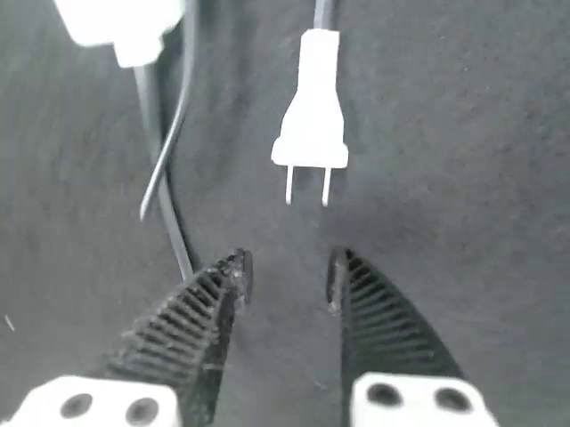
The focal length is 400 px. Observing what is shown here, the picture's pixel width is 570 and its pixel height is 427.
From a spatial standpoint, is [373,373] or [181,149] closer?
[373,373]

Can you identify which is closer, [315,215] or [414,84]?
[414,84]

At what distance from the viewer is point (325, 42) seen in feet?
0.417

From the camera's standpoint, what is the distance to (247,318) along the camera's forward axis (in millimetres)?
178

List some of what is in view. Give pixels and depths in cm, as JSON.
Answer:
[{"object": "white plastic block", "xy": [120, 21], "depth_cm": 11.6}, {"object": "white moulded two-prong plug", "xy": [311, 116], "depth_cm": 13.4}]

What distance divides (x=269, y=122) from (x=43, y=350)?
15.2 centimetres

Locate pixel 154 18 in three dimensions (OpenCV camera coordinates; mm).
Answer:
(-37, -55, 119)

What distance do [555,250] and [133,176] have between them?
0.165 m

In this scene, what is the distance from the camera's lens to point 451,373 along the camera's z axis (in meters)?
0.082

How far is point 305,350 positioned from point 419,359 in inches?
4.21

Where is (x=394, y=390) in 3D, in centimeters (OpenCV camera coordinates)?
(2.2, 3.5, 7.7)

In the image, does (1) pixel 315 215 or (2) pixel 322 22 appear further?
(1) pixel 315 215

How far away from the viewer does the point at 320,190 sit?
0.492ft

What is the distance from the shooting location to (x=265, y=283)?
16.9 centimetres

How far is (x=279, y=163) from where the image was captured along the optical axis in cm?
14.5

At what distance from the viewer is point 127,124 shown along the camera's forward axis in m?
0.140

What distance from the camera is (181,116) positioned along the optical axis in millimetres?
139
